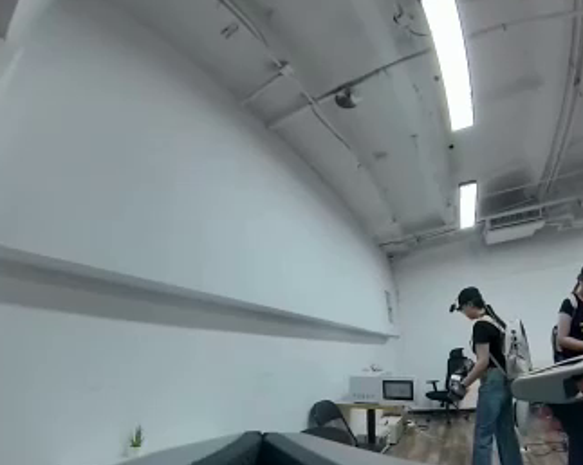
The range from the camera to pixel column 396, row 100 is 8.5 feet.
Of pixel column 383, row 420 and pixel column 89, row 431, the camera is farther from pixel column 383, row 420.
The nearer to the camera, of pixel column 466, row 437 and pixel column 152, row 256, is pixel column 152, row 256.
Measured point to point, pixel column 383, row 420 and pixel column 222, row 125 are 12.0 feet apart.
